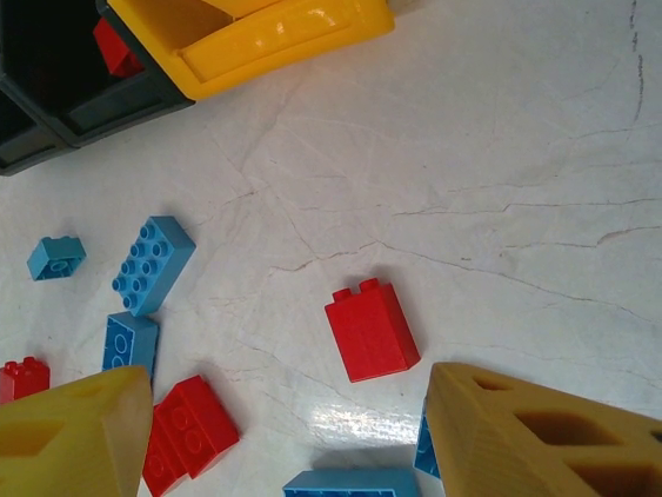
Prompt: To put the red lego at [368, 320] on the opposite side of the small blue lego at [57, 258] in the camera's view, should it be moved right or left?
Response: left

Prompt: Suppose the small blue lego at [57, 258] gets flicked horizontally so it crosses the whole picture before leaving. Does it go right or left?
Response: right

Prompt: Would the small blue lego at [57, 258] take up less of the picture if it were relocated to the red lego at [368, 320]'s position?
Response: no

Prompt: With x increasing rightward in the image, would sorting the list [the blue brick at [129, 335], the red lego at [368, 320]] by descending x leave it unchanged?
Response: no

Prompt: Were the two exactly the same model, which would appear tinier in this gripper's view, the red lego at [368, 320] or the blue brick at [129, 335]?
Response: the blue brick

